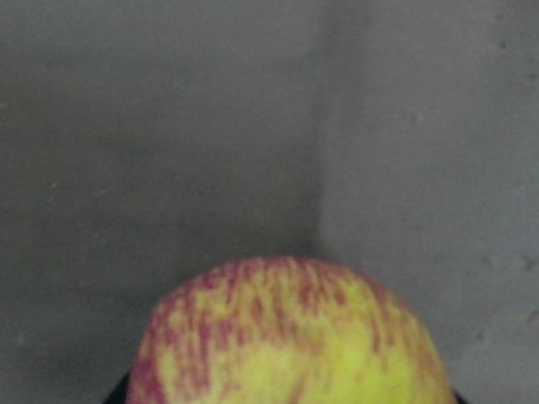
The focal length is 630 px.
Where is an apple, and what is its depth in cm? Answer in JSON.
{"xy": [289, 381], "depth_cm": 10.2}
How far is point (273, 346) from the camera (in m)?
0.106
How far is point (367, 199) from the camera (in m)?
0.150
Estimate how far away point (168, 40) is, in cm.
14.0
